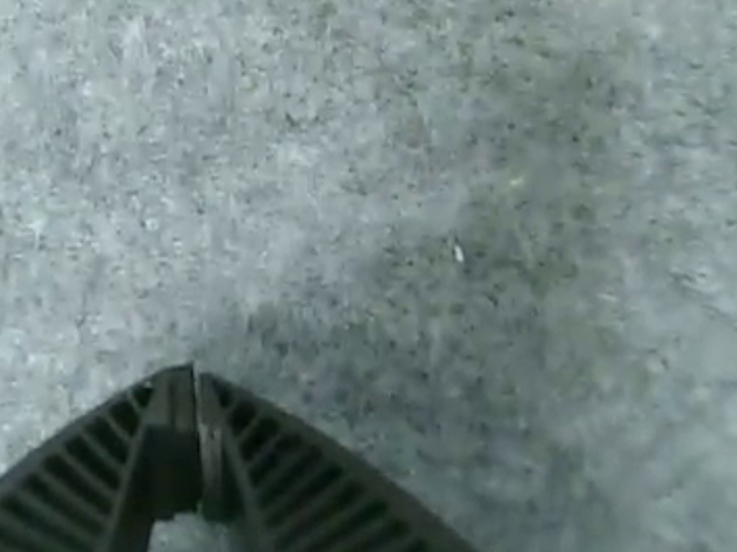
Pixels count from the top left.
pixel <659, 430> distance to camera	16.4 cm
measured distance pixel <476, 142> to pixel <252, 235>	4.5 cm
lens-to-pixel <131, 46> distance	17.6 cm
pixel <470, 100> ↔ pixel <530, 260> distance	3.3 cm
